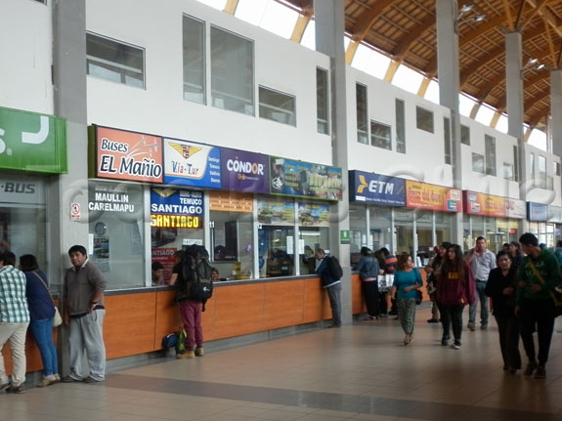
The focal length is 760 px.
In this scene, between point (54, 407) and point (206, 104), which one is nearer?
point (54, 407)

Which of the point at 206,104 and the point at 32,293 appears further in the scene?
the point at 206,104

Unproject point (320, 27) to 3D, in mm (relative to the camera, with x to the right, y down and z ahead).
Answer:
(777, -3635, 15078)

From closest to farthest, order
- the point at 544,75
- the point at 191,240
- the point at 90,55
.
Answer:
1. the point at 90,55
2. the point at 191,240
3. the point at 544,75

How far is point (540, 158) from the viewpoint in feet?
96.0

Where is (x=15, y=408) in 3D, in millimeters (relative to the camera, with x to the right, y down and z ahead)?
(-2488, 1856, 7083)

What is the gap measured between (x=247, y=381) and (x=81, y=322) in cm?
200

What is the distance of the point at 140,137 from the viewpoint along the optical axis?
32.2 ft

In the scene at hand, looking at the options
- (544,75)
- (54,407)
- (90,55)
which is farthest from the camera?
(544,75)

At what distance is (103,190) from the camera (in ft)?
31.1

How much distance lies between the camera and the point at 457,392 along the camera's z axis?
7.63 meters

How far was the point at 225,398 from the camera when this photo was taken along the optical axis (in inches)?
294

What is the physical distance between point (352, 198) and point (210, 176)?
4.72 meters

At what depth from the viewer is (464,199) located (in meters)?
21.1

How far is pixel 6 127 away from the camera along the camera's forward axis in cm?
802

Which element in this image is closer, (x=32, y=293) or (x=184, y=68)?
(x=32, y=293)

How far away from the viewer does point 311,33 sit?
90.3ft

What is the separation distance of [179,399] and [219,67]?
5855 millimetres

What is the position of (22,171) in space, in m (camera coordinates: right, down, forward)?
(-2.89, -0.44, 8.41)

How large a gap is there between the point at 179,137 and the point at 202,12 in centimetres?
208

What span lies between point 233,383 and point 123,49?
179 inches

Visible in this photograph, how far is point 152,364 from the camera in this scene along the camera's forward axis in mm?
9768

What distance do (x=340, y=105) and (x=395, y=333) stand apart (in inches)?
181
